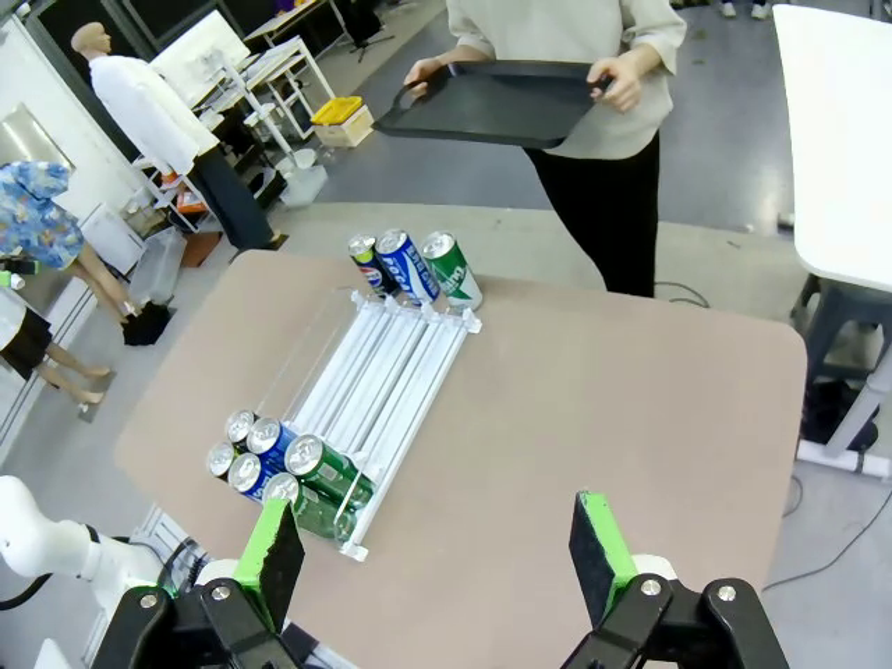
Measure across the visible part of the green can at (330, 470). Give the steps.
Actual size ≈ 5.2 cm
Edges: (317, 490), (342, 454)
Size in the image = √((342 − 317)² + (490 − 454)²) = 44 px
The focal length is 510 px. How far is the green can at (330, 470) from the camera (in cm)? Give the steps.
Distance from the camera = focal length × actual size ÷ size in the image = 510 × 5.2 ÷ 44 = 60.3 cm
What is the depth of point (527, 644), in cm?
48.3
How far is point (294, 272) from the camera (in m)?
1.016
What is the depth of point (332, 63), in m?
4.615
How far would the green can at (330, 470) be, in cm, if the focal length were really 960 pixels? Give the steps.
Distance from the camera = focal length × actual size ÷ size in the image = 960 × 5.2 ÷ 44 = 113.5 cm
